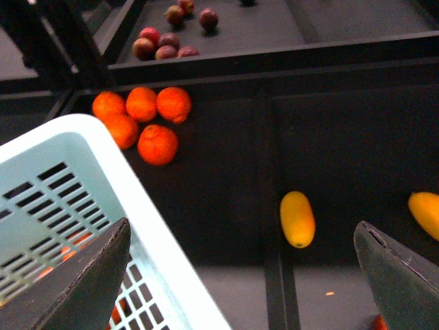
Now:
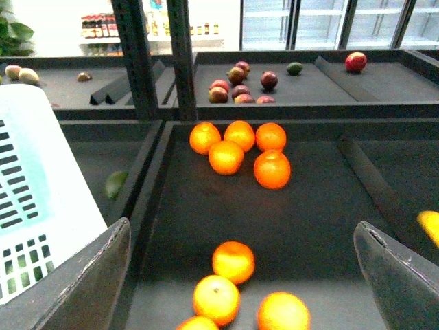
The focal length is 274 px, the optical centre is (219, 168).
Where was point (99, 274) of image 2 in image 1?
on the gripper
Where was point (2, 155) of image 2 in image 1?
[73, 193]
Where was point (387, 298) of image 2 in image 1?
on the gripper
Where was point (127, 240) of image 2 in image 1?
on the gripper
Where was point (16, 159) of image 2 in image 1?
[87, 192]
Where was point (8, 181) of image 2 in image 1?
[83, 214]
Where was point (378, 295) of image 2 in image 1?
on the gripper
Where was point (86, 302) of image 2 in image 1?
on the gripper
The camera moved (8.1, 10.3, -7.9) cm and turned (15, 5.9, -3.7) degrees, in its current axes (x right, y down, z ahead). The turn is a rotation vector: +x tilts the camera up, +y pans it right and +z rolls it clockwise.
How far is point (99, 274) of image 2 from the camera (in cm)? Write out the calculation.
Match in image 1: it moves with the camera, so can't triangulate
Estimated depth: about 7.8 cm
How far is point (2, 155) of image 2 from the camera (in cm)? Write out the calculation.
Match in image 1: (73, 193)
Lens distortion: small
Corrected for the turn = (73, 193) rotated by (-15, -5.9, 3.7) degrees = (20, 261)
Disparity in y = 261 - 155 = 106 px
Pixels from centre = 261 - 168 = 93 px
Depth = (focal length * move down - pixels from centre * move ahead) / disparity = (274 * 10.3 - 93 * (-7.9)) / 106 = (2822.2 - (-734.7)) / 106 = 3556.9 / 106 = 33.6 cm
